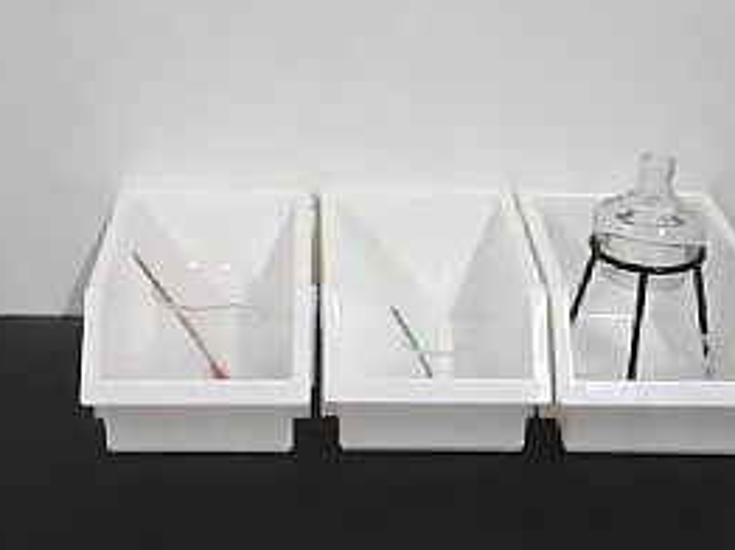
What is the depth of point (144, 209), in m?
1.099
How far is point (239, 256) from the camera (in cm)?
111.8
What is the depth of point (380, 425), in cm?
94.7
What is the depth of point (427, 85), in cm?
107.2
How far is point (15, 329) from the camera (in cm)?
113.8
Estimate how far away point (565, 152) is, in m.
1.094
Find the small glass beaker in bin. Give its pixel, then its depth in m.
(211, 287), 1.115 m
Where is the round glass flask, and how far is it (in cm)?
(652, 239), 96.7 cm
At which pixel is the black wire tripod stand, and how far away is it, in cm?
(697, 265), 105.0 cm
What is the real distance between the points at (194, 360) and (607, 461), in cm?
32.1
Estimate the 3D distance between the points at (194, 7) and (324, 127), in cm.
13.7
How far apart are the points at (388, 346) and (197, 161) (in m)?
0.211
